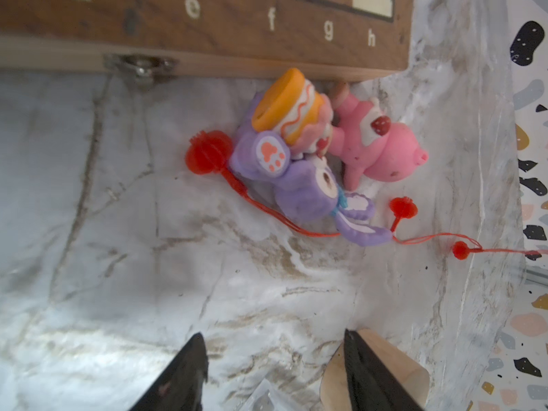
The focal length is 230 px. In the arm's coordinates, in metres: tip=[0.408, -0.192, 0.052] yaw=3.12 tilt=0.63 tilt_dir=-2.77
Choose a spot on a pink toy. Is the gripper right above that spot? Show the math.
Pink toy: pixel (378, 149)
Going straight down, the gripper lands at: (237, 296)
Error right in the picture ≈ 0.070 m
Error up in the picture ≈ 0.073 m
Picture right, in the arm's axes = (cos(yaw), sin(yaw)) = (cos(3.12), sin(3.12)) = (-1.000, 0.022)
Picture up, in the arm's axes = (-sin(yaw), cos(yaw)) = (-0.022, -1.000)
Move = error right × picture right + error up × picture up = 0.070 × (-1.000, 0.022) + 0.073 × (-0.022, -1.000) = (-0.072, -0.071) m
Goal = tip + move = (0.408, -0.192) + (-0.072, -0.071) = (0.336, -0.263) m
Distance to move = √((-0.072)² + (-0.071)²) = 0.101 m
Lined up (within 0.02 m)? 0.101 ≥ 0.02, so no
